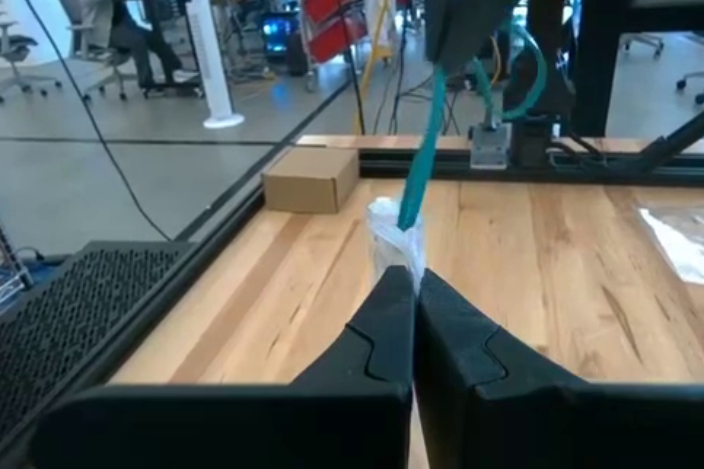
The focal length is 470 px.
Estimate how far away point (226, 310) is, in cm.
46.6
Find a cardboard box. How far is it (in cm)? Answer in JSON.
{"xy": [309, 182], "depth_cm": 61.6}
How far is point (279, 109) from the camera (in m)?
3.66
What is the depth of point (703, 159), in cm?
64.1
